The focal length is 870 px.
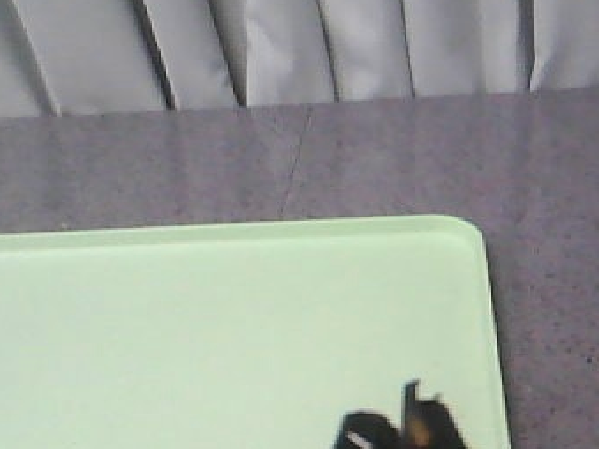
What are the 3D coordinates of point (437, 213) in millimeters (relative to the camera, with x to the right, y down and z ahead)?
(95, -8, 594)

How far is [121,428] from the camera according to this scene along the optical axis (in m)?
0.442

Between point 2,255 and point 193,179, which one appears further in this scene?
point 193,179

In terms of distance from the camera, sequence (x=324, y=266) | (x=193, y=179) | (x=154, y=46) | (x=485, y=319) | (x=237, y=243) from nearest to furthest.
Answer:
(x=485, y=319) → (x=324, y=266) → (x=237, y=243) → (x=193, y=179) → (x=154, y=46)

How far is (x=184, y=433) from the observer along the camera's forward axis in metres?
0.433

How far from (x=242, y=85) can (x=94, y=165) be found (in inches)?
6.31

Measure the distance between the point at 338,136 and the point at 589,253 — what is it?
0.839ft

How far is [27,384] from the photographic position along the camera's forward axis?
1.582 feet

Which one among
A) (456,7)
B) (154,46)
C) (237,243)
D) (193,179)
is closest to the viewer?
(237,243)

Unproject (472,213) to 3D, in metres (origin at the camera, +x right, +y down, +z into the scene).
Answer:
(0.119, -0.008, 0.588)

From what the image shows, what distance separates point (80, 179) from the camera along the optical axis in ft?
2.310

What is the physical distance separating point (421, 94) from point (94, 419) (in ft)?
1.454

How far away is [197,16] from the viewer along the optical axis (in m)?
0.763

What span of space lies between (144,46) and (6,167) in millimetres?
155

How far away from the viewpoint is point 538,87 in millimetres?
758

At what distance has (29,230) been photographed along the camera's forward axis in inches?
25.25

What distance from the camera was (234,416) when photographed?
43.8cm

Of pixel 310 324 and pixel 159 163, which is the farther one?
pixel 159 163

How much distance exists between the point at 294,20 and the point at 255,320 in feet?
1.122

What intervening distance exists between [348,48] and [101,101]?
0.758ft

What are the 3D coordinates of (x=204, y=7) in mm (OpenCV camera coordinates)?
(-81, -186, 765)

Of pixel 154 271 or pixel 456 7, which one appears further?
pixel 456 7

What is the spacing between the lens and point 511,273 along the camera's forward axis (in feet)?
1.710
